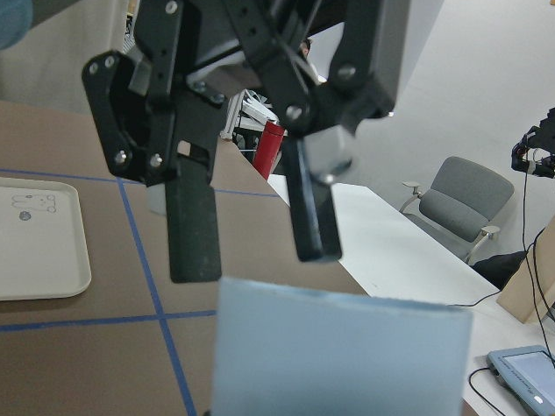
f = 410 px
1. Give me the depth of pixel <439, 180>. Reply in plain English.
Depth: 103.3 inches.
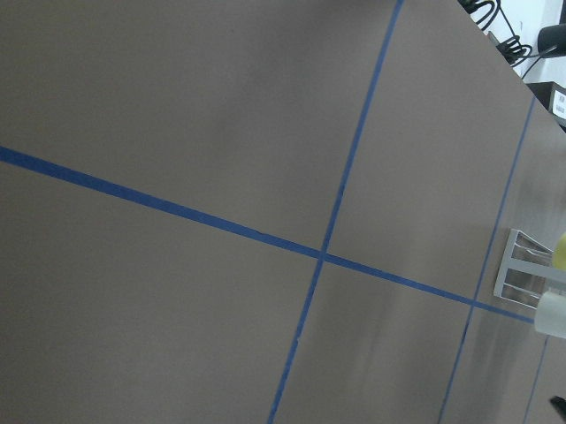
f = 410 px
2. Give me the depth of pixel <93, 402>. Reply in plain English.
Depth: 13.9 inches.
